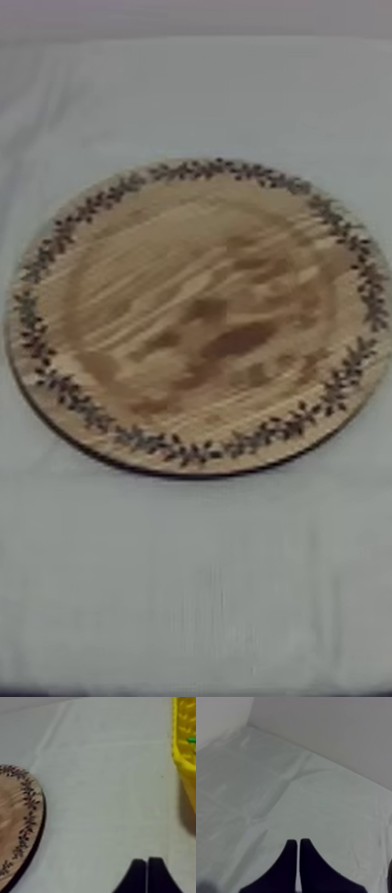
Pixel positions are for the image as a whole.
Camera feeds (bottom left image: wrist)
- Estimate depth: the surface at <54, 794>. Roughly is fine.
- 17 inches
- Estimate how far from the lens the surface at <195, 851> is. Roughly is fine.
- 12 inches
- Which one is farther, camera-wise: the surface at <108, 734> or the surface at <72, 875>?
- the surface at <108, 734>
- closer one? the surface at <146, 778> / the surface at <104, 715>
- the surface at <146, 778>
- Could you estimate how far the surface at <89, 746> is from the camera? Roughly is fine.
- 19 inches
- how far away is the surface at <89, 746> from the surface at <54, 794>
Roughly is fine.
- 5 inches
